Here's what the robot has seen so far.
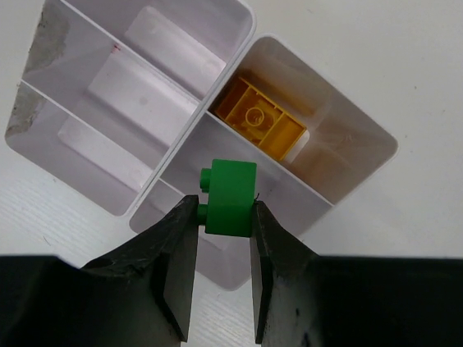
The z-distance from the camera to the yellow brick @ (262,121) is 227 mm.
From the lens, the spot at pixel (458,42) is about 293 mm away.
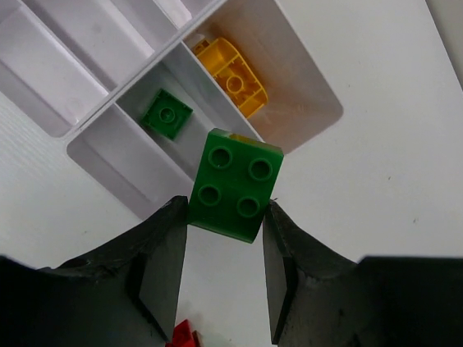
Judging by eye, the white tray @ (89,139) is 273 mm from the camera.
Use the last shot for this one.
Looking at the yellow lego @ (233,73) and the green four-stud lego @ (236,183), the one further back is the yellow lego.
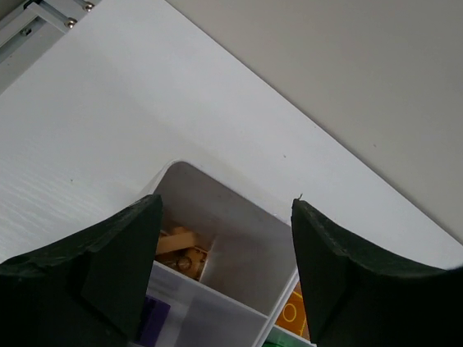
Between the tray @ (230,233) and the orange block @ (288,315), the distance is 83 mm.
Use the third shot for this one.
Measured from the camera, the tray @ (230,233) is 226 mm away.
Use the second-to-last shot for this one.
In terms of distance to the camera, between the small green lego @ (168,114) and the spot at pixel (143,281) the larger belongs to the small green lego @ (168,114).
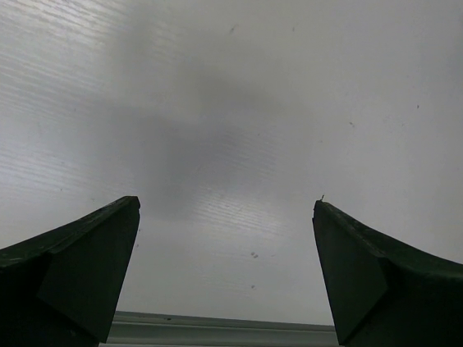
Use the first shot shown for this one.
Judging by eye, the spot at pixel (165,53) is 271 mm from the camera.
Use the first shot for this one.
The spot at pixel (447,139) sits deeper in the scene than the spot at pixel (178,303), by 212 mm.
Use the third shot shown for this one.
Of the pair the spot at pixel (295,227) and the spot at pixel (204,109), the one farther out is the spot at pixel (204,109).
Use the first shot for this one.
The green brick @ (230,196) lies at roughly 150 mm from the camera.
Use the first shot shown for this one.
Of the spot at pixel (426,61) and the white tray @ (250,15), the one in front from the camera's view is the white tray @ (250,15).
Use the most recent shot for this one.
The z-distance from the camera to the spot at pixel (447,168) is 362 mm.
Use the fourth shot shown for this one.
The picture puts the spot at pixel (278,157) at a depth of 294 mm.
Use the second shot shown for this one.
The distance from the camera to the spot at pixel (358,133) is 361 mm.
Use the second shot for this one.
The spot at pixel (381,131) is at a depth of 370 mm.
